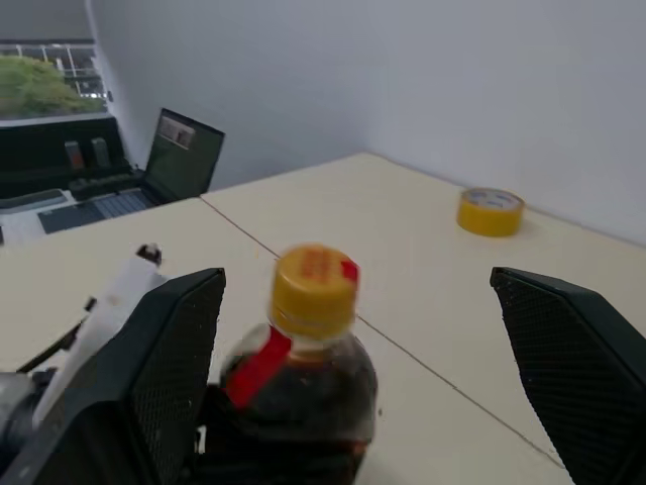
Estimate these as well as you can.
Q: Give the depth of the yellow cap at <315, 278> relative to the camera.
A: 111 millimetres
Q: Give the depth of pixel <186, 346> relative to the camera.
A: 75 millimetres
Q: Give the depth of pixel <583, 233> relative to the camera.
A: 539 millimetres
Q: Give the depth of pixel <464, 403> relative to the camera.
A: 296 millimetres
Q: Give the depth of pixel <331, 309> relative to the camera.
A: 110 millimetres
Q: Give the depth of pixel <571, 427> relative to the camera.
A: 71 millimetres
